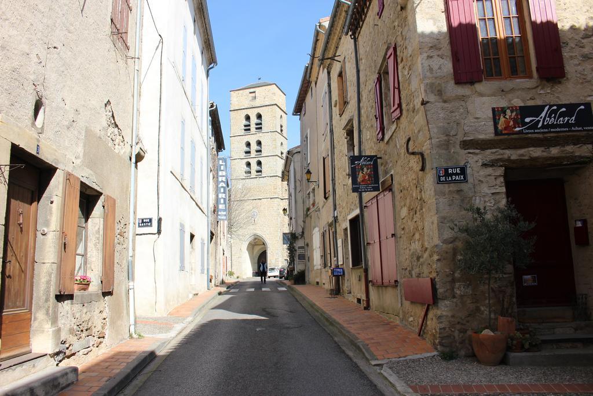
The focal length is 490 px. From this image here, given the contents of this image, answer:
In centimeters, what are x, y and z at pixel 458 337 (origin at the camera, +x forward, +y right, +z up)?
(614, 204, -175)

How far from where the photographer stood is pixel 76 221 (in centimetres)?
601

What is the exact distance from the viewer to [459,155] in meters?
6.56

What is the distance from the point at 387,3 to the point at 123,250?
6.24 m

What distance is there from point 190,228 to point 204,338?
7.82 meters

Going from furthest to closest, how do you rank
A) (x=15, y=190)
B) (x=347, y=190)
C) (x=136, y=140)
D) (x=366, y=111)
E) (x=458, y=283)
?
(x=347, y=190)
(x=366, y=111)
(x=136, y=140)
(x=458, y=283)
(x=15, y=190)

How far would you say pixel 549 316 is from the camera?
21.7 ft

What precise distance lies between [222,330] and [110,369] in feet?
10.9

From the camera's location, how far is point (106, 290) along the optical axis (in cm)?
712

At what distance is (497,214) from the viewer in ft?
19.8

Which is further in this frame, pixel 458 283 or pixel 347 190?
pixel 347 190

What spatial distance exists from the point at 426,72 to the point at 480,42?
1008 millimetres

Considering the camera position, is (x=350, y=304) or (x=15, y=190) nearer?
(x=15, y=190)

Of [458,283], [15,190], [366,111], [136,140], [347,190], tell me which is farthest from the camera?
[347,190]

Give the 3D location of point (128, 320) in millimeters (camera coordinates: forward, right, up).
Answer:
(8242, -2840, -2073)

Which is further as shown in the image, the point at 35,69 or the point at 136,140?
the point at 136,140

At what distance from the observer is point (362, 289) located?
11.5 meters

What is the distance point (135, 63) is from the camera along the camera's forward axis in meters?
8.77

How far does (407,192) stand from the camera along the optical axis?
771cm

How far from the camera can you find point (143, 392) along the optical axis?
5230mm

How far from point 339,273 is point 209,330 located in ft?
17.4

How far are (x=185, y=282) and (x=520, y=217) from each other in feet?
34.6

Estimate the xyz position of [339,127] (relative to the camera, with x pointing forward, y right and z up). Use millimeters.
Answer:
(14188, 1254, 2036)
